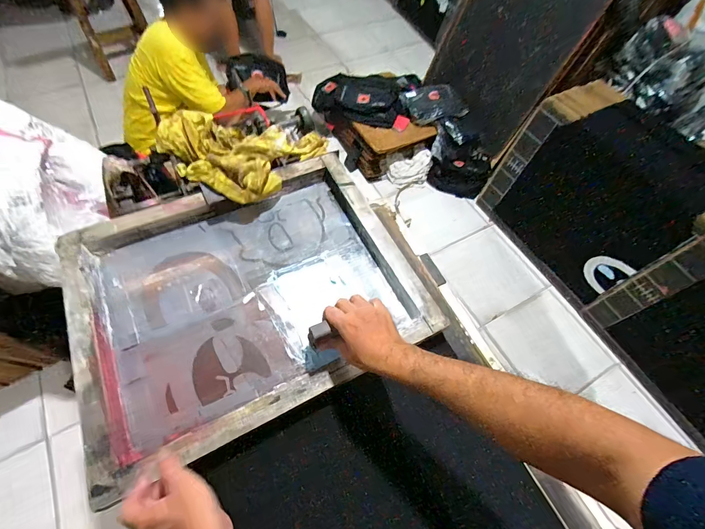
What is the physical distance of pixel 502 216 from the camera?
164.3 cm

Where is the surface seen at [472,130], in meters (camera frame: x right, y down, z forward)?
(0.594, -0.659, 1.668)

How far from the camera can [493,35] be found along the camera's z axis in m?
1.46

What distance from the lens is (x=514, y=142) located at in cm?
148.3

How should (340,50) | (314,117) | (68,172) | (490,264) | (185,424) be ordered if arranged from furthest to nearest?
(340,50), (314,117), (490,264), (68,172), (185,424)

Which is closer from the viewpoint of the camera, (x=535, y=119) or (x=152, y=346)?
(x=152, y=346)

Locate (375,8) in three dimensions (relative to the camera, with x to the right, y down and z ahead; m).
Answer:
(0.147, -1.669, 2.206)

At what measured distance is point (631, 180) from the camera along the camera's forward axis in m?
1.29

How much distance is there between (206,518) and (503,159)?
1.64 m

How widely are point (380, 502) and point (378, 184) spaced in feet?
4.79

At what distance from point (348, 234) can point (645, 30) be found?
1.42 m

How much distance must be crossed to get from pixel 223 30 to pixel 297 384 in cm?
173.4

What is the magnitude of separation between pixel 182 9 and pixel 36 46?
1161 mm

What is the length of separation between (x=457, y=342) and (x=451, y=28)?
1.66 meters

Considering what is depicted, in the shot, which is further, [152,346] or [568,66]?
[568,66]

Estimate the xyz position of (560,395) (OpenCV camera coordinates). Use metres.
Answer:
(0.200, 0.127, 0.326)

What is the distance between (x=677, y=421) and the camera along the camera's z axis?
1265 millimetres

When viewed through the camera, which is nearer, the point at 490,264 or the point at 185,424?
the point at 185,424

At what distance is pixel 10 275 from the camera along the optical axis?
819 millimetres

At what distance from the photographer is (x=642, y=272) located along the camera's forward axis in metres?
1.20

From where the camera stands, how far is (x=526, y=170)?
146.8cm

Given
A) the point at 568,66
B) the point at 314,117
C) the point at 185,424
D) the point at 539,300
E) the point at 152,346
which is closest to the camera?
the point at 185,424

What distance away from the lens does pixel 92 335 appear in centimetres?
54.2
